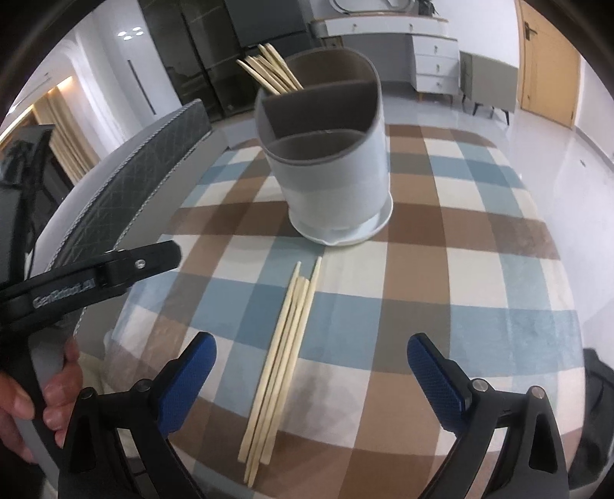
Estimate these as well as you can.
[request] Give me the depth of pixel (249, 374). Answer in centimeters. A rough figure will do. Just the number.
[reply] 19
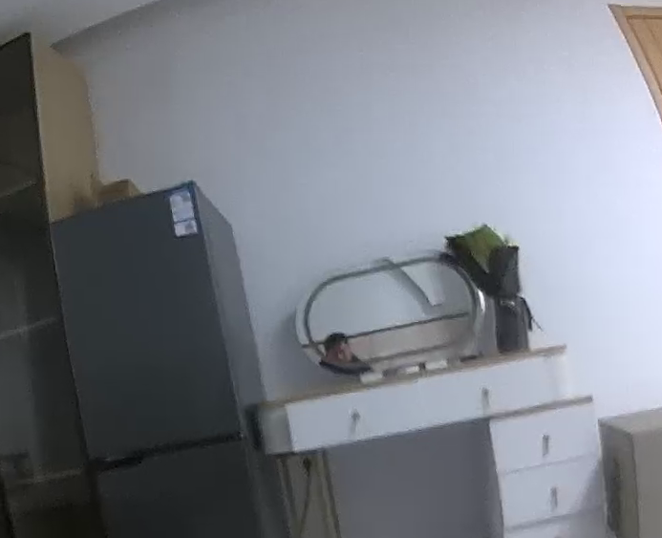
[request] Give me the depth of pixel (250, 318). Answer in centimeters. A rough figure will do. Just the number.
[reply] 216
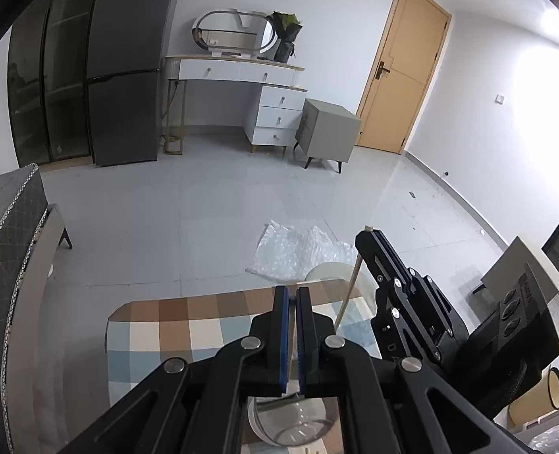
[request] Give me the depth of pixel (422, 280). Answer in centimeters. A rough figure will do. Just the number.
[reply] 19
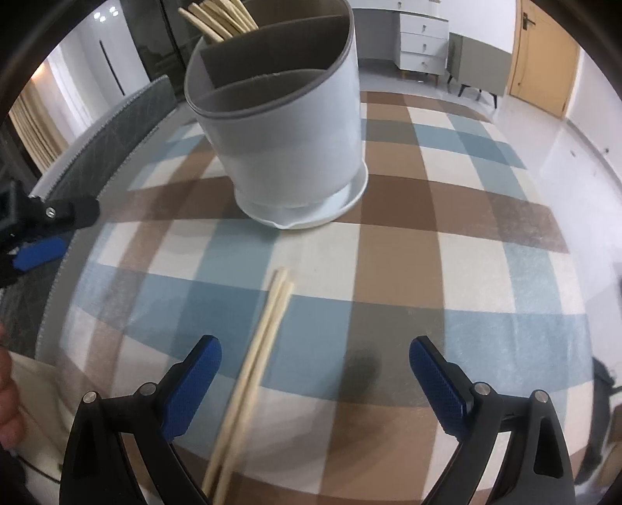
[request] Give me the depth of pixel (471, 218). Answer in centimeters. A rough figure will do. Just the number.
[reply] 17
